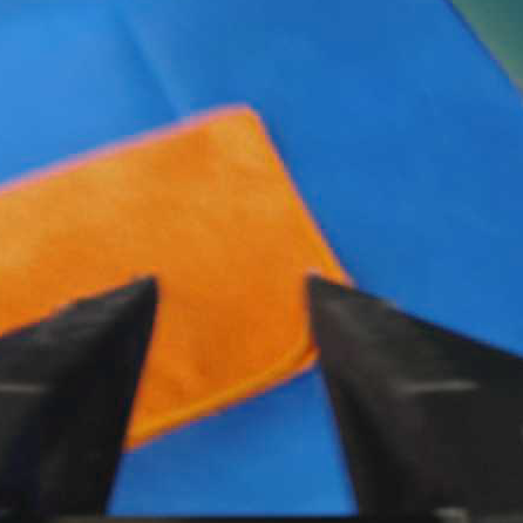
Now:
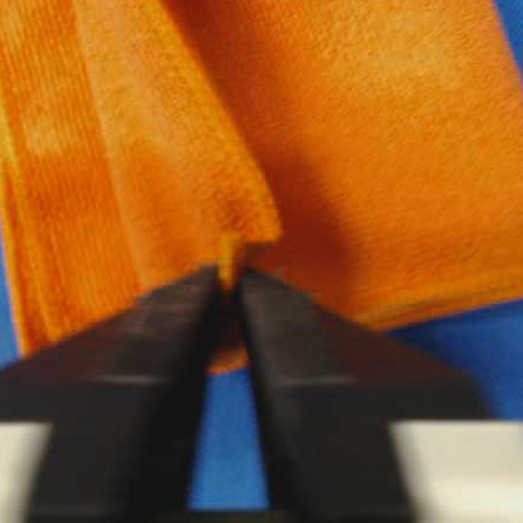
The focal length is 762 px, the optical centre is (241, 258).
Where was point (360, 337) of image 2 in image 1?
on the gripper
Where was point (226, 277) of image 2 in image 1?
moved
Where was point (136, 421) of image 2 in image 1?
on the gripper
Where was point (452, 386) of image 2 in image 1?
on the gripper
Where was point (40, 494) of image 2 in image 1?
on the gripper
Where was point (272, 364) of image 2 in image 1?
on the gripper
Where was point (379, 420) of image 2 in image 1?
on the gripper
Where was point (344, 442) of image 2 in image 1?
on the gripper
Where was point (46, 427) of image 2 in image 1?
on the gripper
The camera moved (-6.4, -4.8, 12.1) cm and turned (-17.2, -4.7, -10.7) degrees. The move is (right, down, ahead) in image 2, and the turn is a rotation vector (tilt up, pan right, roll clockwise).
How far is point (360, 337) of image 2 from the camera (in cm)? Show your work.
Match in image 1: it moves with the camera, so can't triangulate
Estimated depth ~ 10.5 cm
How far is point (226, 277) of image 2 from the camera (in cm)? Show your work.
Match in image 1: it moved, so can't triangulate
Estimated depth ~ 14.5 cm
